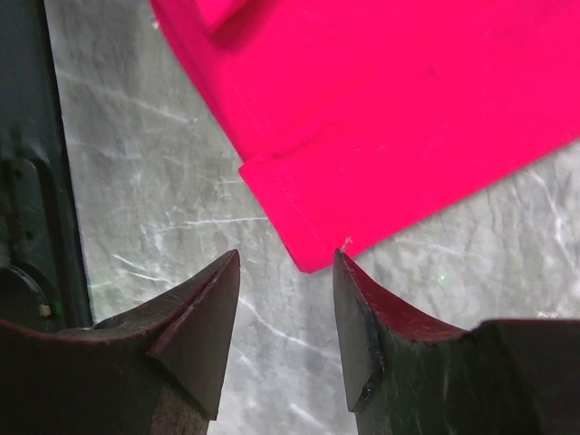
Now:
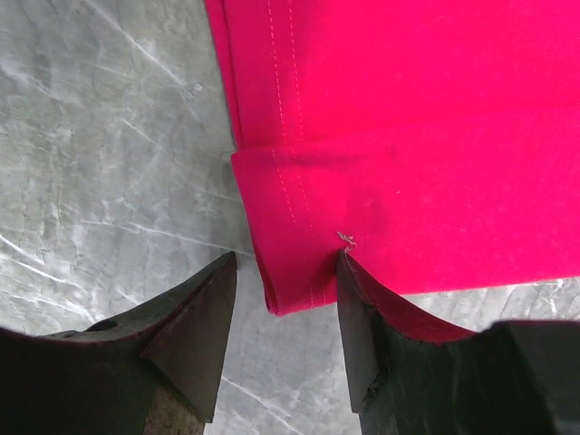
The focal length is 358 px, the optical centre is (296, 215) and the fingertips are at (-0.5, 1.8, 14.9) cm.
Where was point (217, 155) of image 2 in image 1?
[218, 156]
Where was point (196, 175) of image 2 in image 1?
[211, 174]
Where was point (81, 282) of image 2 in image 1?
[168, 276]
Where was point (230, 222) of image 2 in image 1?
[241, 199]
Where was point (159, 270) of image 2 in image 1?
[210, 251]
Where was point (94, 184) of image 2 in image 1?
[159, 203]
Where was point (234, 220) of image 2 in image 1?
[243, 196]
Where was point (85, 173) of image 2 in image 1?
[153, 198]
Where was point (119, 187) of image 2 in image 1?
[171, 199]
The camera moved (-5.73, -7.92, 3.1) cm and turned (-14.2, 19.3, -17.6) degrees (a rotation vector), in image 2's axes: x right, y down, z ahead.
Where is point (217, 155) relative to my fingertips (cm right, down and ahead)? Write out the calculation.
Match in image 1: (218, 156)
Lens distortion: small
With the camera's turn undone = (218, 156) rotated by (14.2, -19.3, 17.6) degrees = (107, -5)
Disparity in y = -5 - 155 = -160 px
Pixels from centre = -5 - 215 = -220 px
Depth = (focal length · move down - pixels from centre · move ahead) / disparity = (358 · (-7.92) - (-220) · 3.1) / (-160) = (-2835.36 - (-682)) / (-160) = -2153.36 / (-160) = 13.5 cm
Right of the camera = (x - centre x) · depth / focal length = (217 - 296) · 13.5 / 358 = -3.0 cm
Down from the camera = (y - centre y) · depth / focal length = (155 - 215) · 13.5 / 358 = -2.3 cm
Offset = (right, down, depth) - fingertips = (-3.0, -2.3, 13.5) - (-0.5, 1.8, 14.9) = (-2.5, -4.1, -1.4) cm
Would closing now pinch that exact spot? no
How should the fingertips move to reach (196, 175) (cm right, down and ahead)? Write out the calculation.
Match in image 1: (211, 174)
Lens distortion: small
With the camera's turn undone = (211, 174) rotated by (14.2, -19.3, 17.6) degrees = (92, 14)
Disparity in y = 14 - 175 = -161 px
Pixels from centre = 14 - 215 = -201 px
Depth = (focal length · move down - pixels from centre · move ahead) / disparity = (358 · (-7.92) - (-201) · 3.1) / (-161) = (-2835.36 - (-623.1)) / (-161) = -2212.26 / (-161) = 13.7 cm
Right of the camera = (x - centre x) · depth / focal length = (196 - 296) · 13.7 / 358 = -3.8 cm
Down from the camera = (y - centre y) · depth / focal length = (175 - 215) · 13.7 / 358 = -1.5 cm
Offset = (right, down, depth) - fingertips = (-3.8, -1.5, 13.7) - (-0.5, 1.8, 14.9) = (-3.3, -3.3, -1.2) cm
Would closing now pinch that exact spot? no
